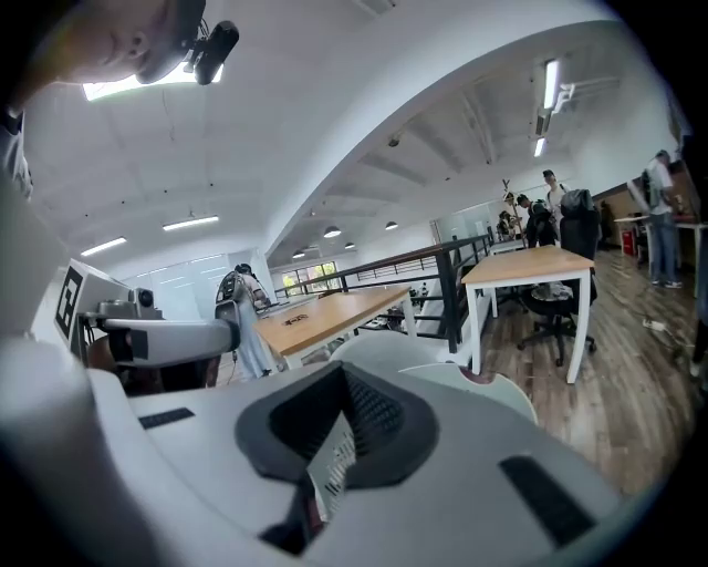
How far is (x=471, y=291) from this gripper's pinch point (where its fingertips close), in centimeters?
108.8

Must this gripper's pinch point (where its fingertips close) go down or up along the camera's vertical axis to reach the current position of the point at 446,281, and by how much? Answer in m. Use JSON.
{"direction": "up", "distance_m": 0.058}

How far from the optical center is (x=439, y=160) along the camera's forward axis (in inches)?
136.18

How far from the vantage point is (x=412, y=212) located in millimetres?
5354

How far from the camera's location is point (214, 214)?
3.283 meters

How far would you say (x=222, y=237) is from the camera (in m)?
3.498

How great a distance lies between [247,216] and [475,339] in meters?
4.921

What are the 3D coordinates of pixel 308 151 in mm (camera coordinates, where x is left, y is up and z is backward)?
(529, 1684, -1792)

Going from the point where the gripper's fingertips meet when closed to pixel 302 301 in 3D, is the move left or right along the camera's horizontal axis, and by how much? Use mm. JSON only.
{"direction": "left", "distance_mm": 625}

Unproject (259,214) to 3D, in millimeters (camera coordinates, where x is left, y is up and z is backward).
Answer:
(2369, 1798, -3928)

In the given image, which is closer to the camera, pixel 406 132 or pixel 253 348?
pixel 253 348

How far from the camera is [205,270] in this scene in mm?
3318

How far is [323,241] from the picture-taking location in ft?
19.797

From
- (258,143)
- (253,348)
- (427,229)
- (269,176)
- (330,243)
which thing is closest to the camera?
(253,348)

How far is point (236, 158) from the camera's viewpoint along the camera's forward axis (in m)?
2.144

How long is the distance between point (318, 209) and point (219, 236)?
2.787 meters

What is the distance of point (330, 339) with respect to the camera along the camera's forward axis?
28.64 inches

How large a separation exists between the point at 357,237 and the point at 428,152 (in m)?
3.791

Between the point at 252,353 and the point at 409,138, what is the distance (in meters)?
4.411

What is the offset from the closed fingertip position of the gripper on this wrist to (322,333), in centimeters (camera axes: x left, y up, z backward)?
(10.9, -16.8, -59.1)

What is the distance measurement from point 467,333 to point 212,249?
16.591ft

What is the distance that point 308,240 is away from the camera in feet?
19.134

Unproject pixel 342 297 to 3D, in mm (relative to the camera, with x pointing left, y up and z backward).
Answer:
(65, -136, -1528)

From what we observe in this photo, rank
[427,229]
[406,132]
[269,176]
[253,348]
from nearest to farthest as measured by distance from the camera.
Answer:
[253,348] → [406,132] → [269,176] → [427,229]

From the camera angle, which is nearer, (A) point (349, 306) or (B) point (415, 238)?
(A) point (349, 306)

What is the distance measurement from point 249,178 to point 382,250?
4600 millimetres
